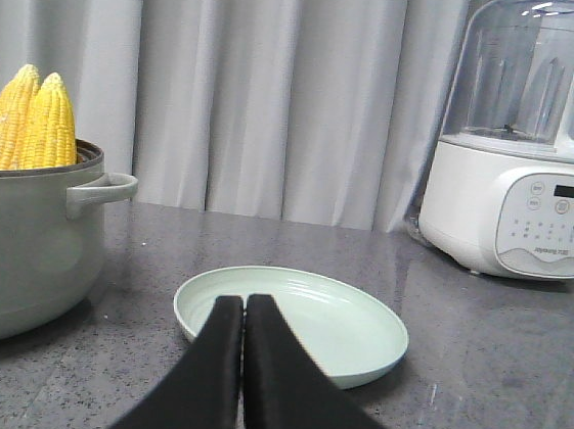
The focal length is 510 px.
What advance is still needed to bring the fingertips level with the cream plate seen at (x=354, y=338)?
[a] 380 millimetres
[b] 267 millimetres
b
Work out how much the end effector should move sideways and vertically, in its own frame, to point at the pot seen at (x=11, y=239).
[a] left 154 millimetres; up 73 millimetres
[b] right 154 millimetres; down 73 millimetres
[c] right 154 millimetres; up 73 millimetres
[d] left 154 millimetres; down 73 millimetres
d
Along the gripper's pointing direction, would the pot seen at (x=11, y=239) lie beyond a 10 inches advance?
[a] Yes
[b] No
b
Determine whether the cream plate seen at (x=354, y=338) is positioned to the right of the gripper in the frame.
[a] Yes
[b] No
a
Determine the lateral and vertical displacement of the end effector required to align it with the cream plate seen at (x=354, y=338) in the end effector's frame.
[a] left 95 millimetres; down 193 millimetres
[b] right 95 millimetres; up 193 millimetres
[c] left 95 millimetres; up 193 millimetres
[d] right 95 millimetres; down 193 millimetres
d
